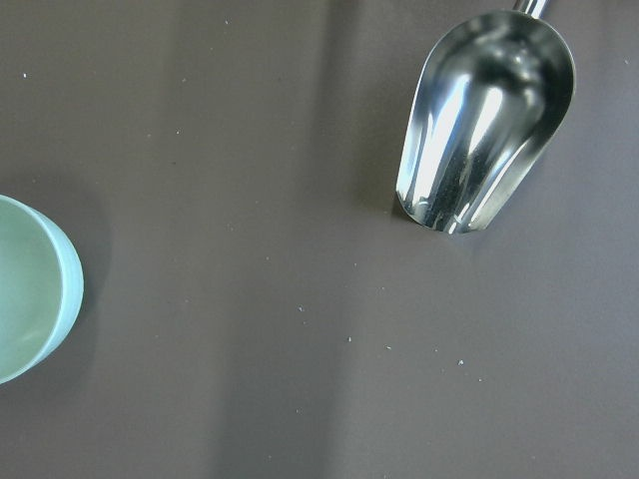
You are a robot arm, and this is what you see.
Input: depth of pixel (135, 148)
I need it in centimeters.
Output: 36.9
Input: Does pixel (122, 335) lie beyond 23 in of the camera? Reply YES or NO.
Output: NO
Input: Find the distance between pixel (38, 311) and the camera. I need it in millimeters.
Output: 370
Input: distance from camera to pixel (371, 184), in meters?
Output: 0.344
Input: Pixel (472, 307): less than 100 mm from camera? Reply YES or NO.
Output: NO
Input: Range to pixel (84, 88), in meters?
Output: 0.377
